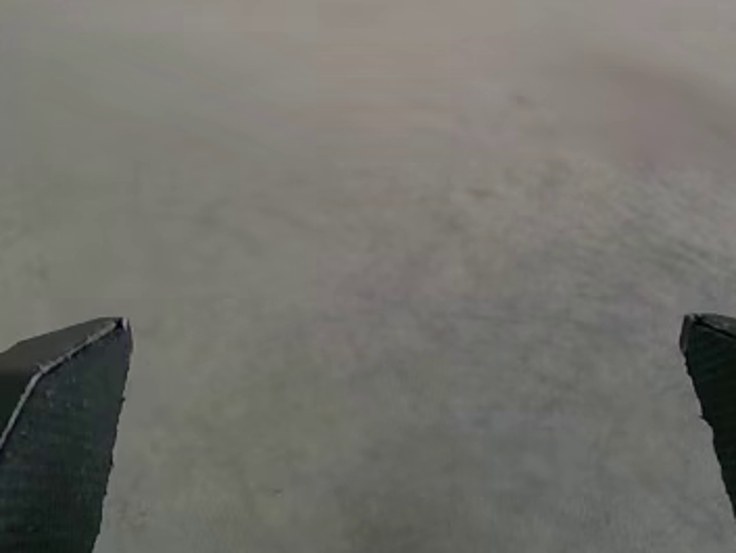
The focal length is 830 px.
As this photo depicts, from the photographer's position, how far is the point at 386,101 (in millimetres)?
307

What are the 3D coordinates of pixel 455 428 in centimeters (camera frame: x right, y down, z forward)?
(1.9, 3.4, 18.4)

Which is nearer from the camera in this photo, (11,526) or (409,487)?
(11,526)

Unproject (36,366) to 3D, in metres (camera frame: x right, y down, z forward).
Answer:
(-0.031, 0.009, 0.076)

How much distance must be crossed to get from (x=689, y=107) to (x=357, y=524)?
0.287 metres

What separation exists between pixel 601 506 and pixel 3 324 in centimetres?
13.4

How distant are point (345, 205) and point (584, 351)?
0.080 meters

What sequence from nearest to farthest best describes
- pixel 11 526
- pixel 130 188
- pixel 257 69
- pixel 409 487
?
pixel 11 526
pixel 409 487
pixel 130 188
pixel 257 69

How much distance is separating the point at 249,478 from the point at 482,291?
0.093 meters

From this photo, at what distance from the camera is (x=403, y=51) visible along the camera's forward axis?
350 mm

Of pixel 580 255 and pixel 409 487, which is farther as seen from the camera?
pixel 580 255

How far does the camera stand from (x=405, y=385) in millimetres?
192

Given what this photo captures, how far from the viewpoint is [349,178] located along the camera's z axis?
258 mm

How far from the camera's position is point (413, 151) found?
281mm

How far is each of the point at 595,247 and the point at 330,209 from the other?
0.271ft

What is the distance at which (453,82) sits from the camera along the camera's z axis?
1.100 feet

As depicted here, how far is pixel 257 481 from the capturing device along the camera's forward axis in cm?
16.0

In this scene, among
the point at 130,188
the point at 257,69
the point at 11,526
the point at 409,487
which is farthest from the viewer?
the point at 257,69

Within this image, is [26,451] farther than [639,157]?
No

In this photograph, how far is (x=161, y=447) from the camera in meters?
0.160

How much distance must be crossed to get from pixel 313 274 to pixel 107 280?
0.173 ft

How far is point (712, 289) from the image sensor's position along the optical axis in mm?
256

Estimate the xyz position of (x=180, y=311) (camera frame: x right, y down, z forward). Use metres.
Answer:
(-0.044, 0.008, 0.193)
